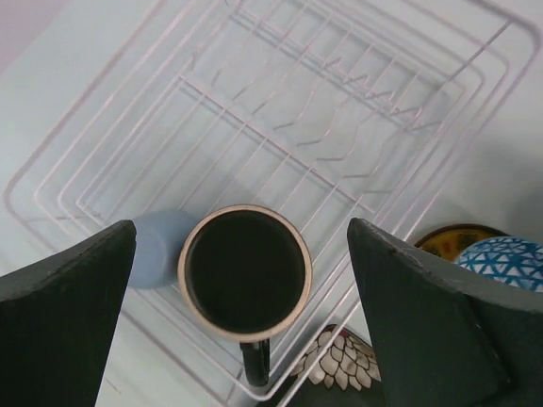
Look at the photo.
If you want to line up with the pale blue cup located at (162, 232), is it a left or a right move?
Left for the pale blue cup located at (162, 232).
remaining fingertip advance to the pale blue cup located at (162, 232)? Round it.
I'd say 0.08 m.
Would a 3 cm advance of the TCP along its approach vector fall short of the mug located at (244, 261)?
yep
